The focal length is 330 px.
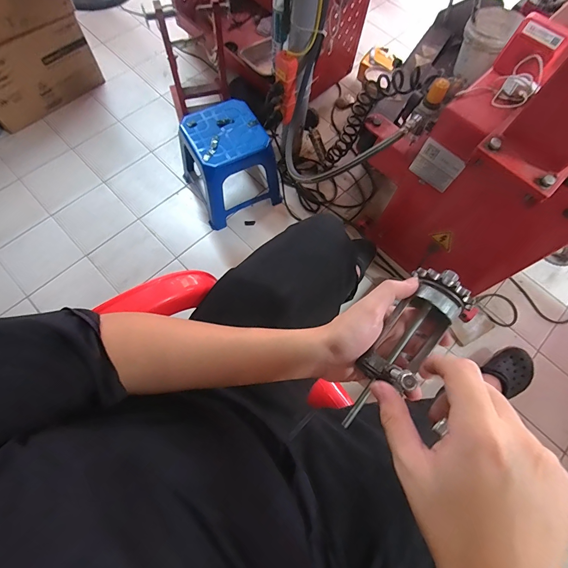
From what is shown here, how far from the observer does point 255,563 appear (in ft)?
0.830

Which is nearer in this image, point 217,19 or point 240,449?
point 240,449

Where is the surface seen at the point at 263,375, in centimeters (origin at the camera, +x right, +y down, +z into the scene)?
(-2.0, 8.7, 31.3)

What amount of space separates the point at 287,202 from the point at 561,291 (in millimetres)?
995

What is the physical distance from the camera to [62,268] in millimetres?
1108

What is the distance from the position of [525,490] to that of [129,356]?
29.3 cm

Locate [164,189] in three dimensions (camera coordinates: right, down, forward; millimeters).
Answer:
(-430, -342, 1185)

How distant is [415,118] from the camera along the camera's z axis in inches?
27.82

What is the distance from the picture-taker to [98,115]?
130.0cm

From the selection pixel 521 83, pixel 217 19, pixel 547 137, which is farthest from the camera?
pixel 217 19

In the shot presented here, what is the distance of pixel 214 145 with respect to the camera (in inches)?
37.07

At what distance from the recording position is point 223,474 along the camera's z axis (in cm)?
29.4

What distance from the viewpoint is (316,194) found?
119.3 cm

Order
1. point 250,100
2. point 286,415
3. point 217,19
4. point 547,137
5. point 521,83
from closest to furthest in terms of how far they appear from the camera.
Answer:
point 286,415
point 547,137
point 521,83
point 217,19
point 250,100

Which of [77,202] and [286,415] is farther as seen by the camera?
[77,202]

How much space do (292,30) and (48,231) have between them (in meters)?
0.984

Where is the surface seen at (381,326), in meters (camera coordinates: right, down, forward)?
(0.085, 0.037, 0.289)

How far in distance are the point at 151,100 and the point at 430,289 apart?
4.843ft

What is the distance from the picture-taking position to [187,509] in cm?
24.3

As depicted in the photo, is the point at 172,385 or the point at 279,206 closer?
the point at 172,385

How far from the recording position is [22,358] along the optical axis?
22.9cm

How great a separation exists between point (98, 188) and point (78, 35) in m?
0.589

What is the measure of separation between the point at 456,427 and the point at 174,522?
194mm
